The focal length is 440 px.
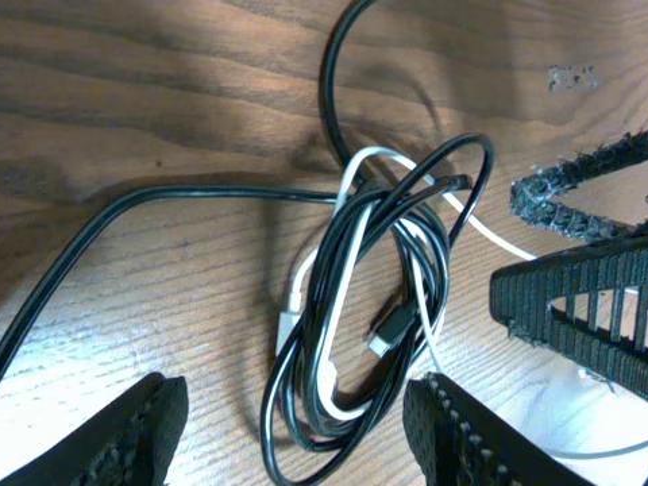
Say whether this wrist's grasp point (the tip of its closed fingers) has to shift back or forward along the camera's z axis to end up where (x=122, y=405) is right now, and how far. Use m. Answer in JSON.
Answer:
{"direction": "back", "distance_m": 0.021}

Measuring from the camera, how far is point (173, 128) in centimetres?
13.4

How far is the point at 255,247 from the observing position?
0.522 feet

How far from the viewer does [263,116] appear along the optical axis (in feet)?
0.51

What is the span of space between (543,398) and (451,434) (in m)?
0.32

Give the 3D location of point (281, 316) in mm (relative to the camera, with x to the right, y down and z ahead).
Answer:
(-17, 28, 170)

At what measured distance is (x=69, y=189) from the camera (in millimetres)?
116

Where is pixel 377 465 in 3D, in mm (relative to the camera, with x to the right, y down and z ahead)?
(27, 112, 223)

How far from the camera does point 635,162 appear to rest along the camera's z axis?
0.606 ft

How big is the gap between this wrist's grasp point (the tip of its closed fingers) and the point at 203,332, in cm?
6.4

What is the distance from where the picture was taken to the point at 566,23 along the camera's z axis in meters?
0.30

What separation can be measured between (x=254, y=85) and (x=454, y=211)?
13.6 centimetres

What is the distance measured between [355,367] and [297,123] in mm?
112

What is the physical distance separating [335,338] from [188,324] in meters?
0.07

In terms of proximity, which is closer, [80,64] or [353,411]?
[80,64]

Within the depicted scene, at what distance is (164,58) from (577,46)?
308mm

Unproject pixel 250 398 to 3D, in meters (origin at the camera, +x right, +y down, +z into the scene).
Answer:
(-0.028, 0.059, 0.165)

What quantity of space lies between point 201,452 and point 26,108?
0.405ft

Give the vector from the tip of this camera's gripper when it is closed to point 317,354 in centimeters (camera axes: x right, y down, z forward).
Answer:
(0.4, 0.2, 4.6)

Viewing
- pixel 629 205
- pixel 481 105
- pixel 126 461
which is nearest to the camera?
pixel 126 461

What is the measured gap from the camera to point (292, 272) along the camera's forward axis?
0.17 metres

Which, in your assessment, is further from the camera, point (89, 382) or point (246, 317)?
point (246, 317)

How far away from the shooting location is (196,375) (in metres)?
0.15

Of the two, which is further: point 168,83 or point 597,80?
point 597,80

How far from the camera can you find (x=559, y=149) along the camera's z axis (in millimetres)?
319

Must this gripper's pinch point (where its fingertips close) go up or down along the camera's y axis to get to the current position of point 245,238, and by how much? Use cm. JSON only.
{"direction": "up", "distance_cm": 3.5}

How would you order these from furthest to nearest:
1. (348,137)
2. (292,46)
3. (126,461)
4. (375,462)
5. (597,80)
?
(597,80) > (375,462) > (348,137) > (292,46) > (126,461)
